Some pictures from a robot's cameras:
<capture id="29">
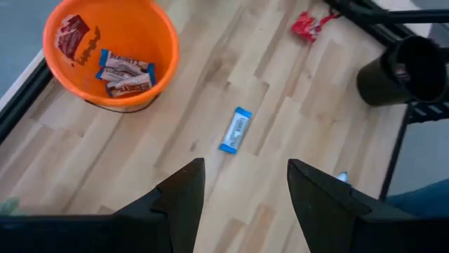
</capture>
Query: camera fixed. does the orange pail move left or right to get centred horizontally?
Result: Right
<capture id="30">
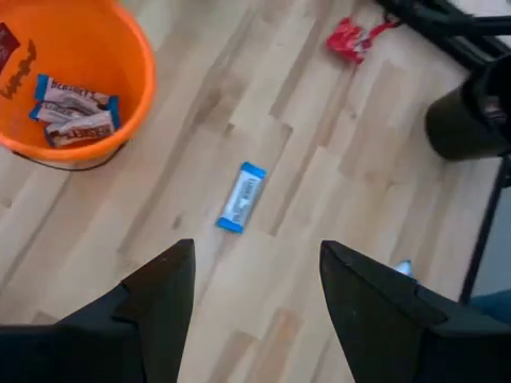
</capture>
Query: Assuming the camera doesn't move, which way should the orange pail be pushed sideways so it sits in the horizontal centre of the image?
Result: Right
